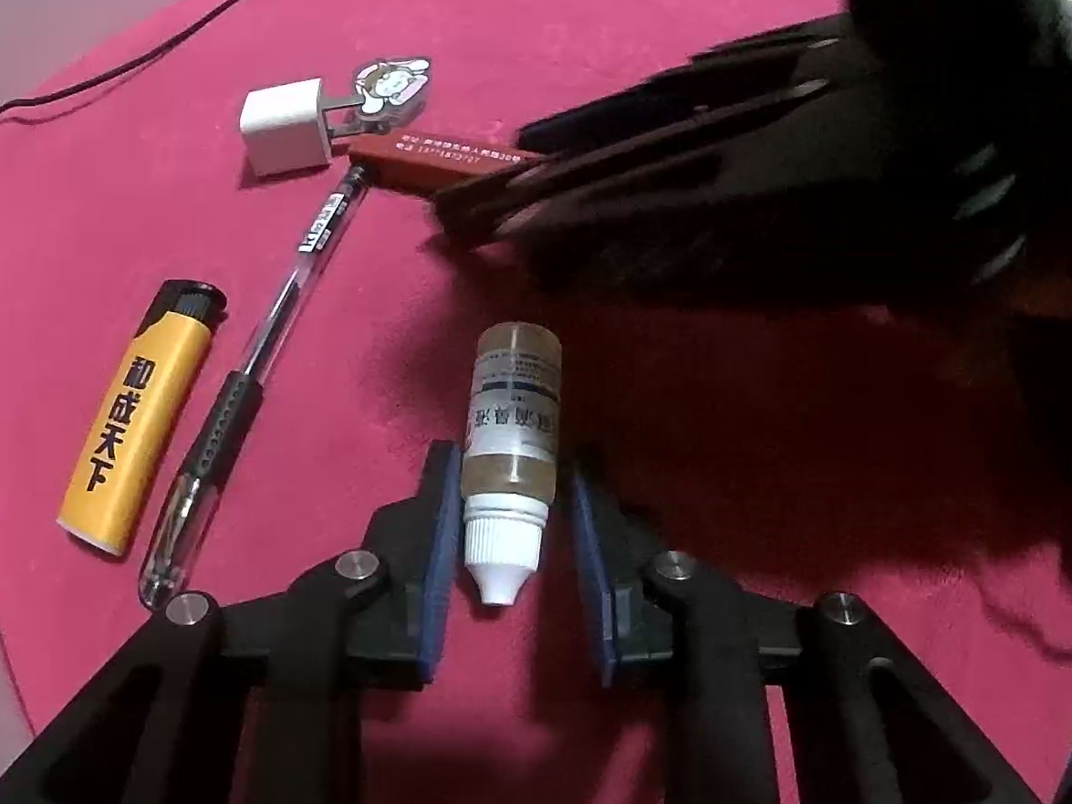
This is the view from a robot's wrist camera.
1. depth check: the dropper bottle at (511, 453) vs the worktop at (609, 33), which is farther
The worktop
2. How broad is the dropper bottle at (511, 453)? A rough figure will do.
2 centimeters
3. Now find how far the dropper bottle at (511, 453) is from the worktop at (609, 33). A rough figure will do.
23 centimeters
